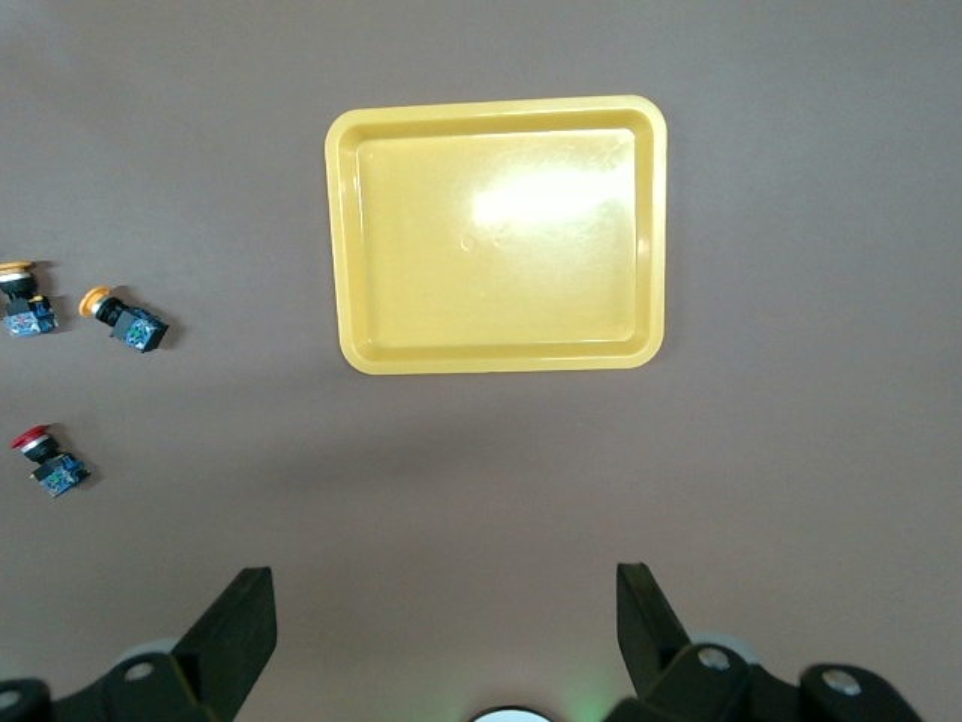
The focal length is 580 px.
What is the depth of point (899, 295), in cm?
59.1
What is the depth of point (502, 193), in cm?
59.6
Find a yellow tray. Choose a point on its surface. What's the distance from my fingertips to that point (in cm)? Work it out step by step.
Where the fingertips would meet: at (446, 575), depth ≈ 16.4 cm
Yellow tray: at (499, 226), depth ≈ 60.2 cm
Ahead = object depth - fingertip depth = 60.2 - 16.4 = 43.8 cm
Right of the fingertips ≈ 2.7 cm
Down from the fingertips ≈ -20.1 cm
Total distance = sqrt(ahead^2 + right^2 + down^2) = sqrt(43.8^2 + 2.7^2 + (-20.1)^2) = 48.3 cm
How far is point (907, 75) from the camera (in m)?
0.555
